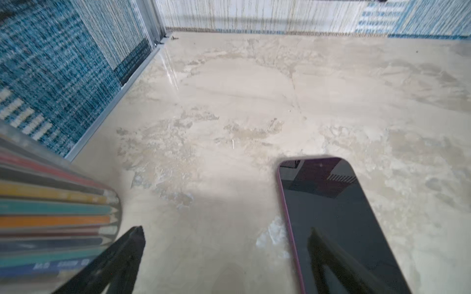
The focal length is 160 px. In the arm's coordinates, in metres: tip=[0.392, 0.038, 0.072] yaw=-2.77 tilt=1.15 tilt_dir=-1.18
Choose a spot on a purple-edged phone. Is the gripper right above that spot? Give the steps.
Purple-edged phone: at (346, 261)
Spot straight below the gripper: (230, 249)
Gap right in the picture ≈ 0.051 m
Gap up in the picture ≈ -0.015 m
Picture right, in the arm's axes = (cos(yaw), sin(yaw)) = (cos(-2.77), sin(-2.77)) = (-0.932, -0.363)
Picture up, in the arm's axes = (-sin(yaw), cos(yaw)) = (0.363, -0.932)
Move = gap right × picture right + gap up × picture up = 0.051 × (-0.932, -0.363) + (-0.015) × (0.363, -0.932) = (-0.053, -0.005) m
Goal = tip + move = (0.392, 0.038) + (-0.053, -0.005) = (0.339, 0.033) m
Distance to move = √((-0.053)² + (-0.005)²) = 0.053 m
Lined up (within 0.02 m)? 0.053 ≥ 0.02, so no
